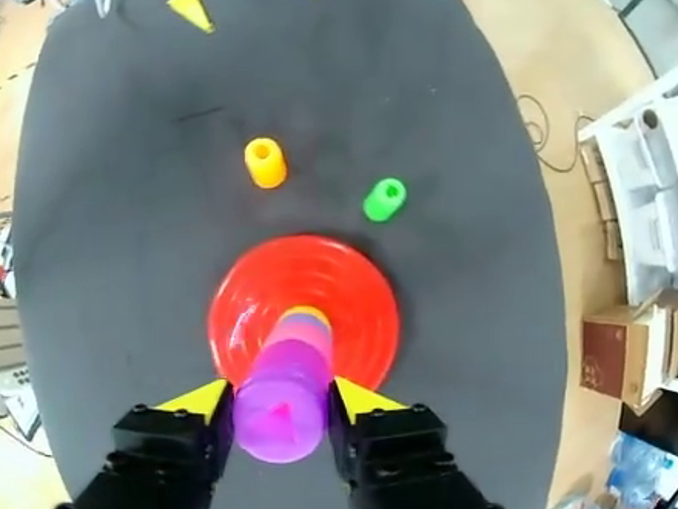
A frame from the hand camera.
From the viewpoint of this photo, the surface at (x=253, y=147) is 25.3cm away.
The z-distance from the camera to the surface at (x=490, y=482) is 29.9cm.
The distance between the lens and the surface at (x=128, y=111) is 29.8cm.
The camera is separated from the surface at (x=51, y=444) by 24.6cm.
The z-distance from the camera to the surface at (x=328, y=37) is 32.5cm.
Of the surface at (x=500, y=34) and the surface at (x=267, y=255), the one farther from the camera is the surface at (x=500, y=34).
